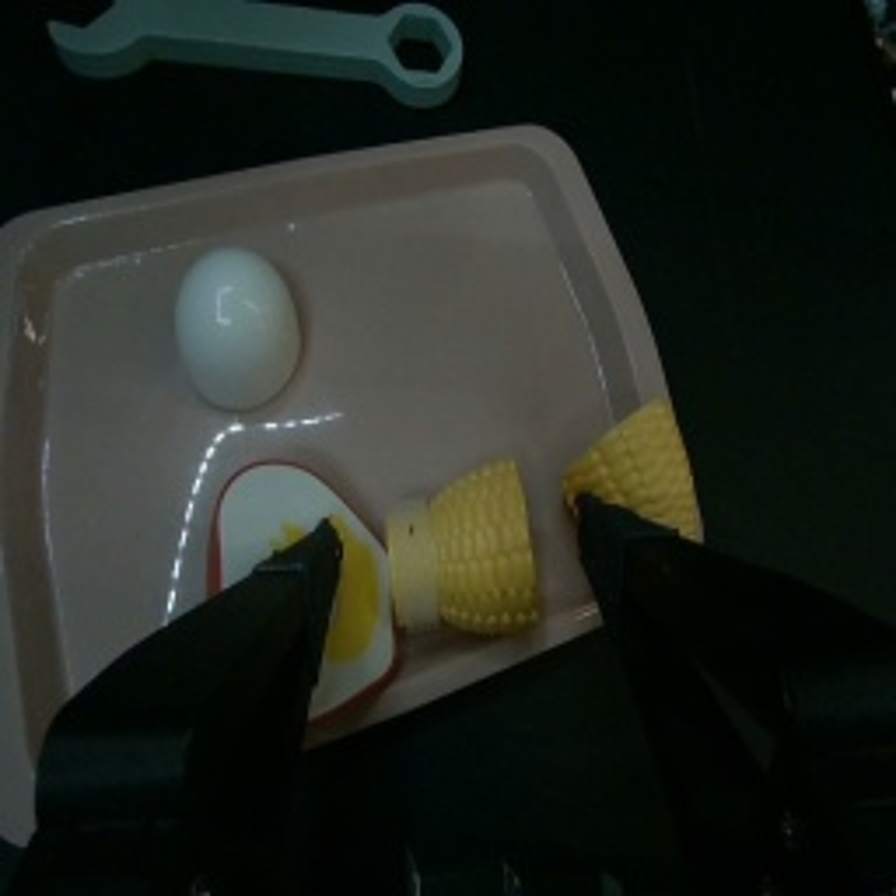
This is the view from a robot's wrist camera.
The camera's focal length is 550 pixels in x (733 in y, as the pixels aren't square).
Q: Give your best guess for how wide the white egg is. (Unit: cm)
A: 3.7 cm
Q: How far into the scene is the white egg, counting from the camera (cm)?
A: 16.6 cm
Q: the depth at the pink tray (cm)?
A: 20.7 cm
